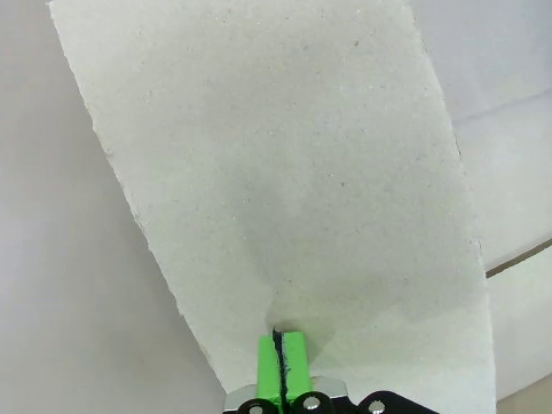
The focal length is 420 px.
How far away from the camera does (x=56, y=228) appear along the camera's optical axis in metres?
0.23

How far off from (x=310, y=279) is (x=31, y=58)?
199 millimetres

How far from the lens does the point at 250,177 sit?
125 millimetres

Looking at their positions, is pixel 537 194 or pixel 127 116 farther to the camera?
pixel 537 194

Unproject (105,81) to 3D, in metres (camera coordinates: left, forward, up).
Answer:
(0.055, 0.124, 0.042)

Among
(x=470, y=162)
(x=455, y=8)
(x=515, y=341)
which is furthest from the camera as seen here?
(x=515, y=341)

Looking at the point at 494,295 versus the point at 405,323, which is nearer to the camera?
the point at 405,323

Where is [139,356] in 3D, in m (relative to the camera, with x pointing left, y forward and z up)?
(0.092, 0.257, -0.101)

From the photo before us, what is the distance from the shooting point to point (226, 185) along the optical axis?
127mm

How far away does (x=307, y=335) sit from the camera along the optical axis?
0.14m

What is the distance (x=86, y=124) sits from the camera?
212 mm

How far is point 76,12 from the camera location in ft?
0.39

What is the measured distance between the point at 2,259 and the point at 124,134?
0.18m

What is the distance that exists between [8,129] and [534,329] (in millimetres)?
379

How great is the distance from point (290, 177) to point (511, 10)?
0.18 meters

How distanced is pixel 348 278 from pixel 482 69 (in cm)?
15.6

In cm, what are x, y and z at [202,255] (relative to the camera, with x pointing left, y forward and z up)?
(2.5, 13.7, -1.6)

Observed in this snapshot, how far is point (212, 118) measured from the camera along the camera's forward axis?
12.1cm

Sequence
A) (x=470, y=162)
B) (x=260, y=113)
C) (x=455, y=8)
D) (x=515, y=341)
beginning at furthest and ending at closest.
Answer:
(x=515, y=341) → (x=470, y=162) → (x=455, y=8) → (x=260, y=113)

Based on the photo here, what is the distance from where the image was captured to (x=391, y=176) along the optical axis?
0.12 metres

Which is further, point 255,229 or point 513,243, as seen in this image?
point 513,243

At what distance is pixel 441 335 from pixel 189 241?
0.09 metres

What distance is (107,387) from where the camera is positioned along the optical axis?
0.27m
